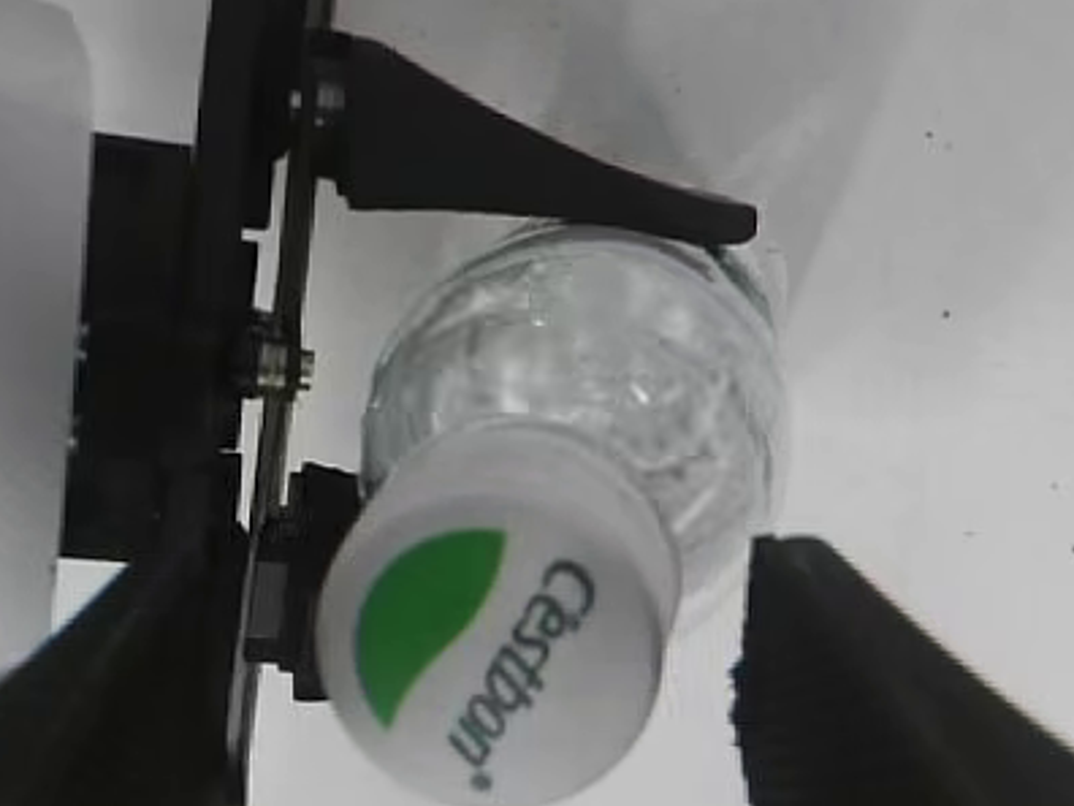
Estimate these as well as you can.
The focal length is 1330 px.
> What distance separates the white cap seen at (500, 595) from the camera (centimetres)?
around 12cm
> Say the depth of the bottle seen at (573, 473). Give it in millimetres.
around 124mm
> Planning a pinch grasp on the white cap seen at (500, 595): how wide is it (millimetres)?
around 32mm
